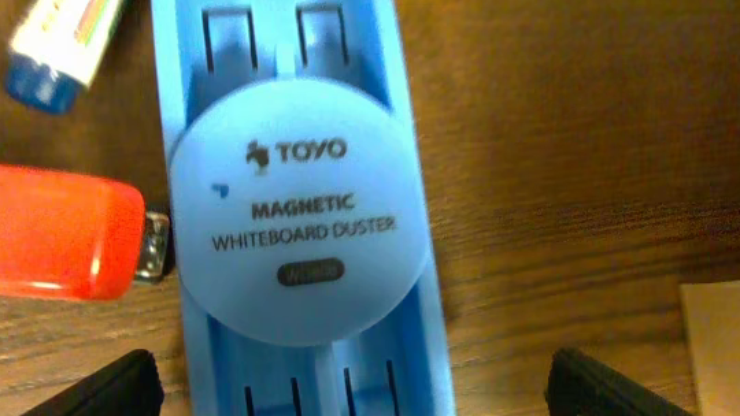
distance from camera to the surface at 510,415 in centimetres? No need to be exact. Roughly 12 cm.
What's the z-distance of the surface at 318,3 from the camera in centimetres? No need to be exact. Roughly 11 cm.
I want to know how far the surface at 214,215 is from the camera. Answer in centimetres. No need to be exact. Roughly 9 cm.
